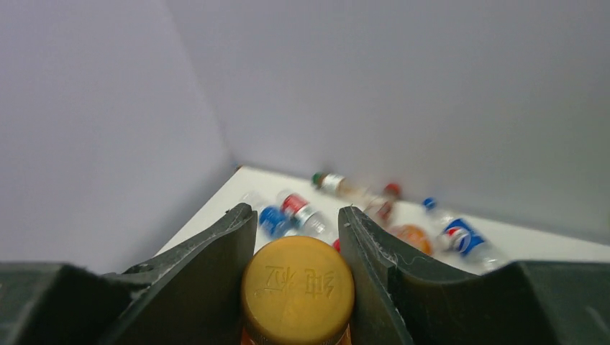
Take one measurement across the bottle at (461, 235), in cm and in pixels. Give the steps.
Real size ≈ 6.4 cm
Endpoints: (450, 249), (470, 225)
Apparent size = √((470 − 450)² + (249 − 225)²) = 31 px
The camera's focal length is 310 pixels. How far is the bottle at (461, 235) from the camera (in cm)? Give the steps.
Depth = focal length × real size / apparent size = 310 × 6.4 / 31 = 64.0 cm
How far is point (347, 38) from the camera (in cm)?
62.4
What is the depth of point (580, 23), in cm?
44.4
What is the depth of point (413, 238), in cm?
62.9
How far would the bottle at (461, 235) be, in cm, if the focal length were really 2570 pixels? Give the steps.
Depth = focal length × real size / apparent size = 2570 × 6.4 / 31 = 530.6 cm
